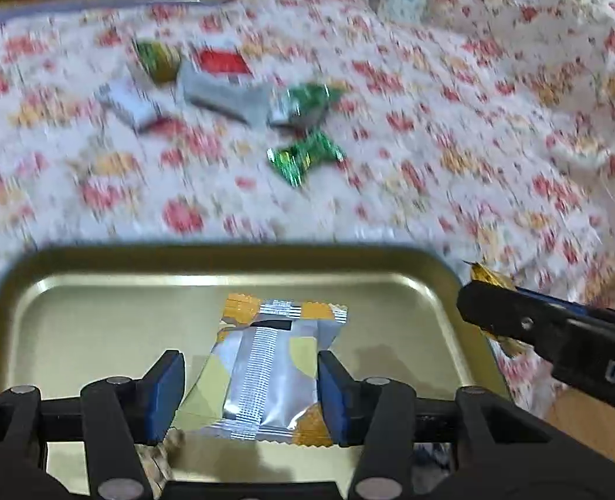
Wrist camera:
<question>From the camera, how far is the gold metal tray at (x=107, y=323)? Round it.</question>
<answer>24 centimeters</answer>
<question>Next: the spot at (x=240, y=287) or the grey packet at (x=224, y=97), which is closer to the camera?</question>
<answer>The spot at (x=240, y=287)</answer>
<question>Under 20 centimeters from the camera, the spot at (x=51, y=110)? (Y/N)</question>
<answer>N</answer>
<question>depth from camera for the spot at (x=84, y=144)
Round it.</question>
<answer>29 centimeters</answer>
<question>Verify: the spot at (x=462, y=52) has smaller depth from the camera than the spot at (x=420, y=196). (Y/N)</question>
<answer>N</answer>
